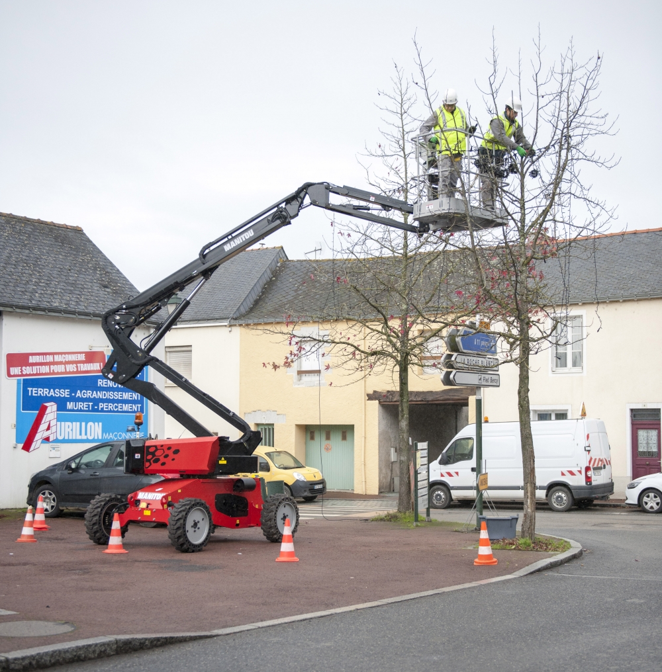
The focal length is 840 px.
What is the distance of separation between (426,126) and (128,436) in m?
13.0

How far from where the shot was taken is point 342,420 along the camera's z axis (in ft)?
93.7

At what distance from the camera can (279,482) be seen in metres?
14.1

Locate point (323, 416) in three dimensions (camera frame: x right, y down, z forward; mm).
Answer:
(-261, 2755, 28688)

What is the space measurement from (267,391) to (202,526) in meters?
17.5

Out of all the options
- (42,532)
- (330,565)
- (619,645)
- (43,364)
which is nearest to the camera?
(619,645)

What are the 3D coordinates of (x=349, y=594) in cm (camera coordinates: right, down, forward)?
(20, 270, 872)

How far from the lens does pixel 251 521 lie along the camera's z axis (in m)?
13.3

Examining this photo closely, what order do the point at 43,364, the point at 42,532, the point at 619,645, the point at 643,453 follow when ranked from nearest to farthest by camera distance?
1. the point at 619,645
2. the point at 42,532
3. the point at 43,364
4. the point at 643,453

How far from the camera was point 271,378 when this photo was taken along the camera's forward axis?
97.1 feet

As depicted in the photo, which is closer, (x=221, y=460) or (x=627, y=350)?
(x=221, y=460)

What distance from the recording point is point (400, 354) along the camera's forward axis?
56.7 feet

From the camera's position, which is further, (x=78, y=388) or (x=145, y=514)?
(x=78, y=388)

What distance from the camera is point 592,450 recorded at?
2056 centimetres

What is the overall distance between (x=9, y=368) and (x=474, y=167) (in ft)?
39.1

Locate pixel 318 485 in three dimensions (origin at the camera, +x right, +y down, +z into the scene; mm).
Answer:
(-353, 4320, 24125)

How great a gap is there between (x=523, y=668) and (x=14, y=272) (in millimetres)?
17398

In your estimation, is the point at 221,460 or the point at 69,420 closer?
the point at 221,460

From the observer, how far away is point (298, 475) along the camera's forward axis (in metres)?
23.7

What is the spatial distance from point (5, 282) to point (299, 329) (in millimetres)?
10717

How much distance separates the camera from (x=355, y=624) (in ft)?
23.7

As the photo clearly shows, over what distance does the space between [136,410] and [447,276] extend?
9479mm

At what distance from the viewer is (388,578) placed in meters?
9.91
